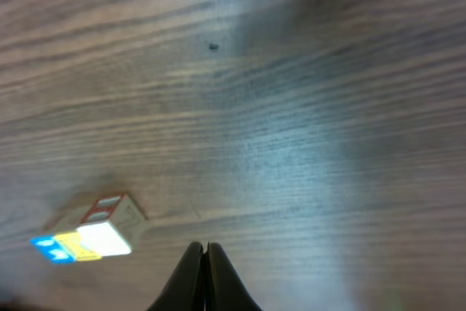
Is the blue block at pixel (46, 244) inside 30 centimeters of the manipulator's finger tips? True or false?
true
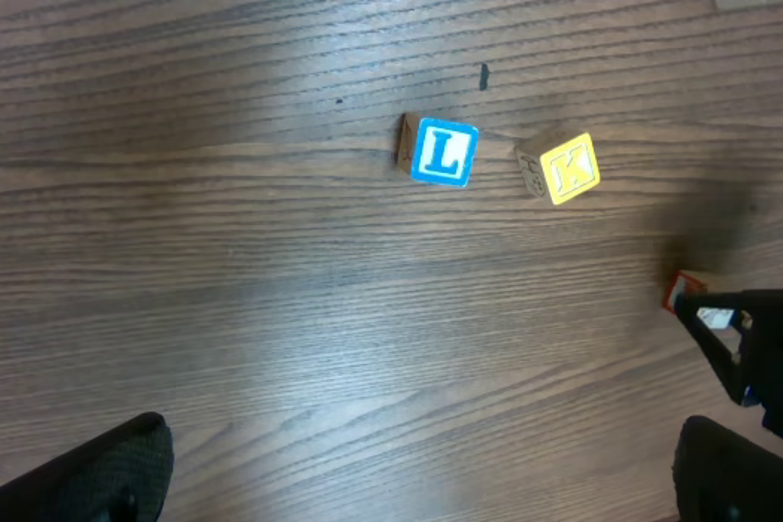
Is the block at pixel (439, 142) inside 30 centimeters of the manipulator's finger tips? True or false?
true
